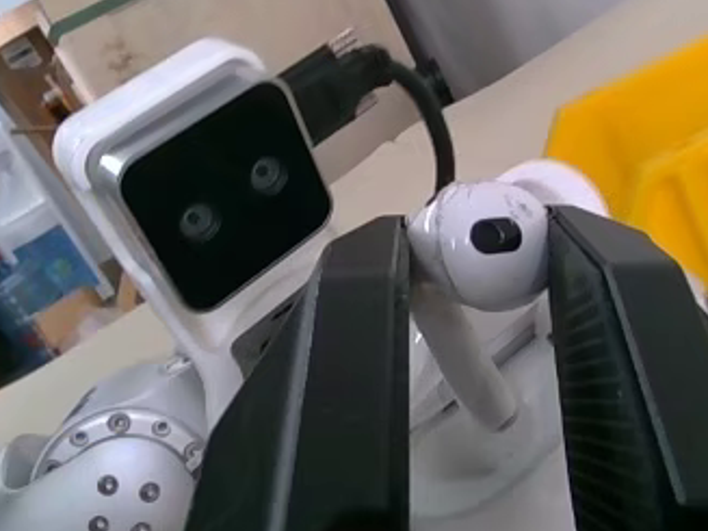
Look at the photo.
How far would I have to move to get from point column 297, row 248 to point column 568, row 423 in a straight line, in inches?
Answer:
About 4.4 inches, straight-line.
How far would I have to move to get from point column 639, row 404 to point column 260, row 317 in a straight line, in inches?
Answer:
About 5.3 inches, straight-line.
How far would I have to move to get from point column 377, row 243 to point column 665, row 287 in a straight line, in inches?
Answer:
About 1.2 inches, straight-line.
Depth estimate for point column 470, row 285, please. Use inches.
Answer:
Close to 3.8 inches.
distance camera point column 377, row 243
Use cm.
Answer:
It's roughly 8.9 centimeters from the lens.
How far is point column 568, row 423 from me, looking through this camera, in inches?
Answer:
It's 3.3 inches away.
